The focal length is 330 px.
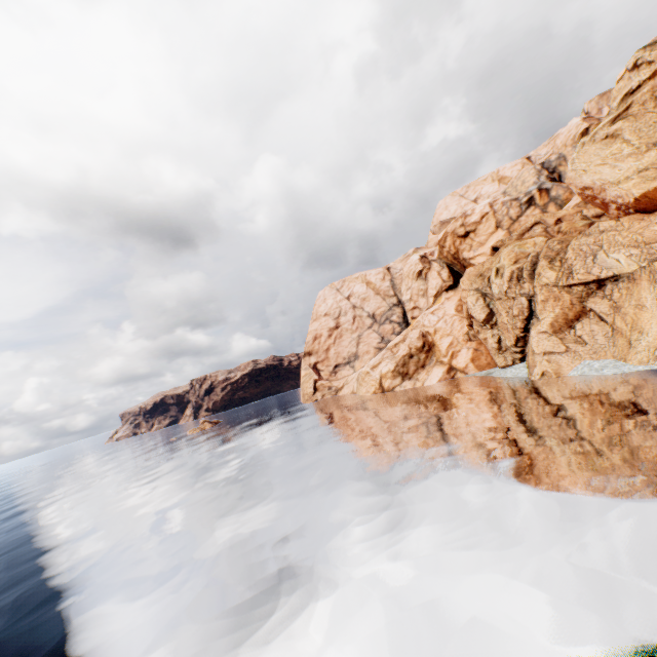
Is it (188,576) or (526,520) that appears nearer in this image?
(526,520)

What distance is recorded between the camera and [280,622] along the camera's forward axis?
10875 millimetres

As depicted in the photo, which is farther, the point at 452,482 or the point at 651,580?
the point at 452,482

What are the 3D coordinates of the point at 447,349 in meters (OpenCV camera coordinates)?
(18.08, 3.21, 50.09)

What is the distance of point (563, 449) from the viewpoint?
16.8 meters

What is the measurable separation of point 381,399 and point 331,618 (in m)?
37.7

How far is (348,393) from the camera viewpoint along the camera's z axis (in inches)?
2562

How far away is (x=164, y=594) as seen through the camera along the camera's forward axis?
14.5m

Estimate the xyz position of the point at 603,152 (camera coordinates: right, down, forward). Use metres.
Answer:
(30.28, -19.41, 36.22)

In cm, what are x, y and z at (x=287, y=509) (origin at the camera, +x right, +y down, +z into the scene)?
(-241, 1076, 1950)

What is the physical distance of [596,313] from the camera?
32062 mm

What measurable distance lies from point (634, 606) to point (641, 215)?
137 ft

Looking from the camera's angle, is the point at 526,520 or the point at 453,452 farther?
the point at 453,452

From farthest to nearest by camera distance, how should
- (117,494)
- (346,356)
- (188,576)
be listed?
(346,356) > (117,494) > (188,576)

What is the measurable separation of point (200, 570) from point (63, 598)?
26.5 ft

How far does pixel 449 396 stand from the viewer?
36344mm

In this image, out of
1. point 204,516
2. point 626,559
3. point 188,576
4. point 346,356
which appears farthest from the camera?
point 346,356

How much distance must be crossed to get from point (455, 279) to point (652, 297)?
33185mm

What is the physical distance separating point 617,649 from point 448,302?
175 feet

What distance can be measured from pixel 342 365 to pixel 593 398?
2311 inches

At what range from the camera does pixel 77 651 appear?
40.9ft

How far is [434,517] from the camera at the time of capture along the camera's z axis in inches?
560

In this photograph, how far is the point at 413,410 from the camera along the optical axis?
35094 millimetres
